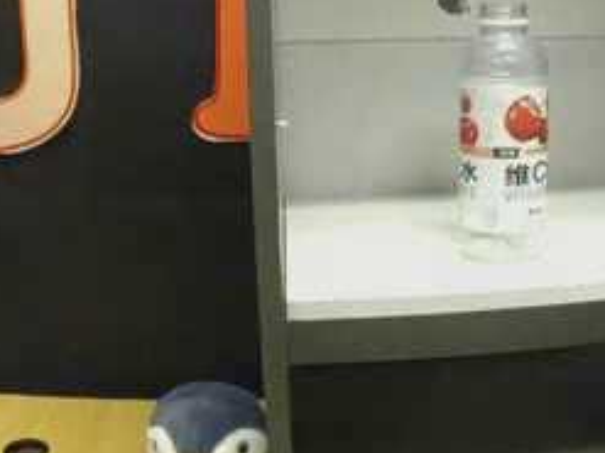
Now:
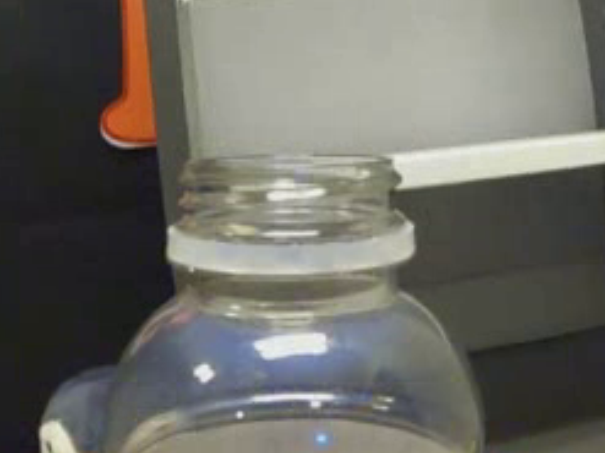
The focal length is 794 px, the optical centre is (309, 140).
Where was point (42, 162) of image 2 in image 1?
[142, 144]
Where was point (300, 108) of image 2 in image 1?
[372, 149]
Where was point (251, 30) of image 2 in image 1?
[335, 79]
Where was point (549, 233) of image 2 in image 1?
hidden
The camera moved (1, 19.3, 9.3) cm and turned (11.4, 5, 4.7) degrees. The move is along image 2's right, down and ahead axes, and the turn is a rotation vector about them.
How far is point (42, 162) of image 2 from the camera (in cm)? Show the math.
In image 1: (142, 144)
Lens distortion: too large to triangulate
Depth ≈ 82.9 cm
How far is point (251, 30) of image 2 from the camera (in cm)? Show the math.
In image 1: (335, 79)
Lens distortion: too large to triangulate
Depth ≈ 67.1 cm
